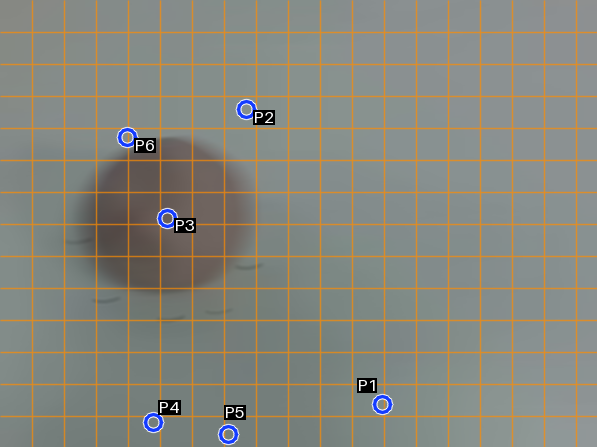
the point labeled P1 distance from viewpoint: 18.7 in
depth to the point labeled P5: 18.0 in
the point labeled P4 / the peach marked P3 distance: 3.3 in
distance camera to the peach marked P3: 19.1 in
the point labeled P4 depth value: 18.0 in
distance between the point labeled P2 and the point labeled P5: 7.6 in
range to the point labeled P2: 23.4 in
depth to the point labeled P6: 22.6 in
